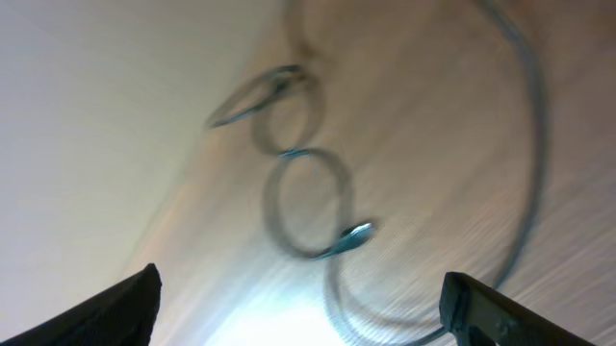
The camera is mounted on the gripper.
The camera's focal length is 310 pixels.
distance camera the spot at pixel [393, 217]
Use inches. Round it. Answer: I'd estimate 12 inches.
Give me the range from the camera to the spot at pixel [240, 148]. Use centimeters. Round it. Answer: It's 45 centimeters away.
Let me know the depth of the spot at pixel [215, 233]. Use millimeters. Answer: Somewhere near 460 millimeters.
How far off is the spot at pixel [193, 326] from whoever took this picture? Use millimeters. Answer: That's 462 millimeters.
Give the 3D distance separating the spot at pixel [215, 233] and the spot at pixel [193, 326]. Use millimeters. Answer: Approximately 144 millimeters.
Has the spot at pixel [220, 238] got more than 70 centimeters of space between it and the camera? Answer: Nope
